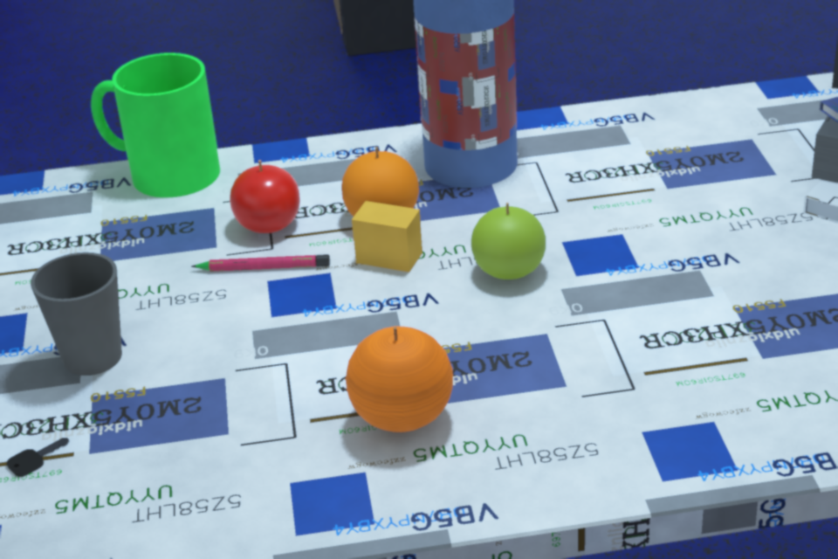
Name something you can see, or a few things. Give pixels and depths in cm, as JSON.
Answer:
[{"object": "key", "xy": [32, 458], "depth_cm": 107.1}, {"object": "block", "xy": [387, 236], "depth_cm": 123.2}]

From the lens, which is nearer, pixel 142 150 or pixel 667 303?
pixel 667 303

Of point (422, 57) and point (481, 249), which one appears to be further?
point (422, 57)

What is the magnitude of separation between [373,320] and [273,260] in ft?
0.390

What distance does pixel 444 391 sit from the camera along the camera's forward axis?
105.0cm

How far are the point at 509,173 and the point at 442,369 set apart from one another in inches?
14.20

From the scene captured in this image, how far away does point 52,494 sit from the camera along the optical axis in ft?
3.421

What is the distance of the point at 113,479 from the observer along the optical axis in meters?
1.052

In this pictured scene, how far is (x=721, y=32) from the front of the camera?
10.570ft

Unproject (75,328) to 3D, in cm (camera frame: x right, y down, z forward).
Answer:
(-26.2, 3.8, 111.9)

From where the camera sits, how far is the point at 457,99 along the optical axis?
51.18 inches

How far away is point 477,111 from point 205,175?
0.266 meters

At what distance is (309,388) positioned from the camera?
112.4cm

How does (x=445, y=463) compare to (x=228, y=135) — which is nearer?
(x=445, y=463)

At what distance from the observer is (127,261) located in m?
1.284

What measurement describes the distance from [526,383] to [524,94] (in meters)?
1.984

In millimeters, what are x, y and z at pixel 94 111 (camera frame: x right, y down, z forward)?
(-306, -158, 1385)

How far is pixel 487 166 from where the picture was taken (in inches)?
52.80
